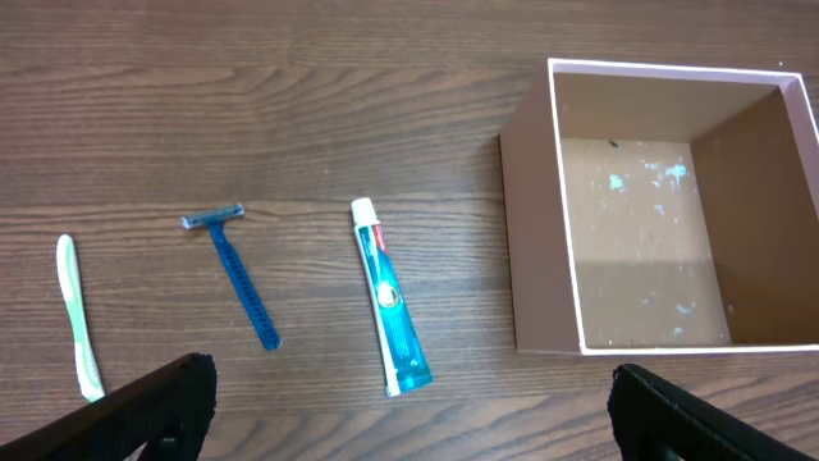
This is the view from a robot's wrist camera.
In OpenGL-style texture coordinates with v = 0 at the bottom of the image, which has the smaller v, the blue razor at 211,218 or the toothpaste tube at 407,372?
the toothpaste tube

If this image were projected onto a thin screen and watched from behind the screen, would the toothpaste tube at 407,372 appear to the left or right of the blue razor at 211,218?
left

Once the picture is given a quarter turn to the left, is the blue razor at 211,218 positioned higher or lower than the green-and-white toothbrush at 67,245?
higher

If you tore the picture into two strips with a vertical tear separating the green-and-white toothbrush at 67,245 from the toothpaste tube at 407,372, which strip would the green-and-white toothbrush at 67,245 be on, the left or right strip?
left

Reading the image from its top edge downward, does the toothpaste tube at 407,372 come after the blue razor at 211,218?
yes

